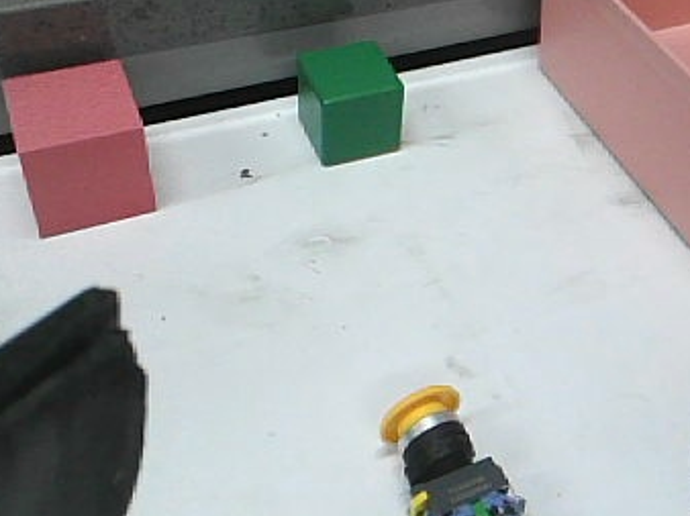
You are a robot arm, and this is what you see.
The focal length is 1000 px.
Between the spot at pixel x=237, y=260 and the spot at pixel x=270, y=86, what's the distance? Answer in cm. Roughly is fine.
About 14 centimeters

Which one is closer up, the spot at pixel x=507, y=449 or the spot at pixel x=88, y=225?
The spot at pixel x=507, y=449

Looking at this photo, what's the depth of the spot at pixel x=211, y=349? Answer in cm. Roughly is fine.
About 49 centimeters

